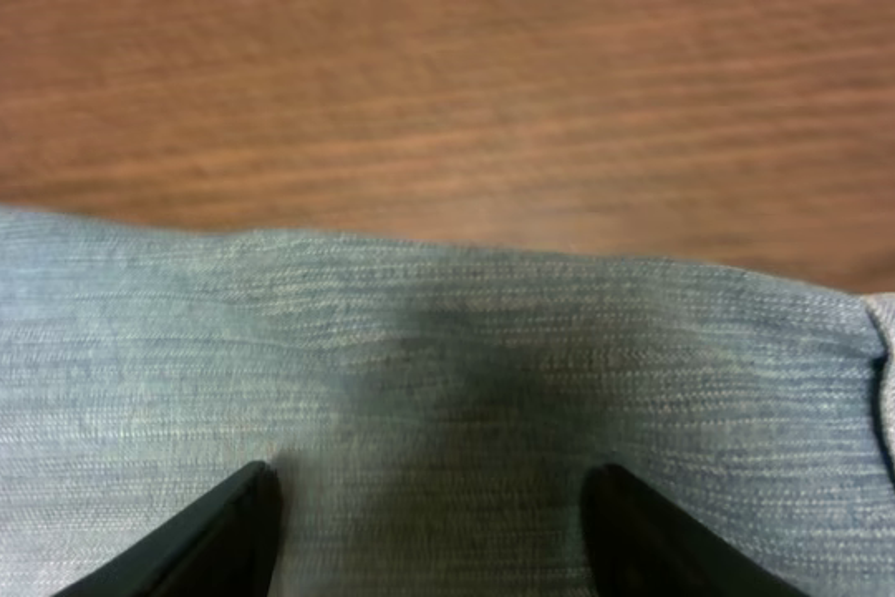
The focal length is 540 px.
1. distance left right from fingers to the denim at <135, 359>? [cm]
left: 6.2 cm
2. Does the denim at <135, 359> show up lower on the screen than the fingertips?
no
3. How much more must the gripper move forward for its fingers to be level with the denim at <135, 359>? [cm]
2.4 cm
